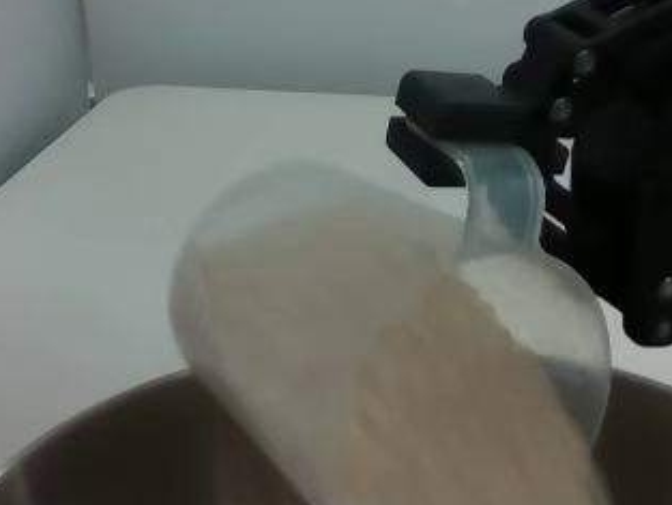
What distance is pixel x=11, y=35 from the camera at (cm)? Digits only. 75
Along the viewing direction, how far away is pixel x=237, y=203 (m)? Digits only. 0.66
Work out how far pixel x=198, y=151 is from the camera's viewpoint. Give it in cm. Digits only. 73
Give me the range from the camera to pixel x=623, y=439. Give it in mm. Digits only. 342
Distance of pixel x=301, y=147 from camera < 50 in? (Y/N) Y
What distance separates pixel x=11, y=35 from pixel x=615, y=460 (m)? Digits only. 0.51
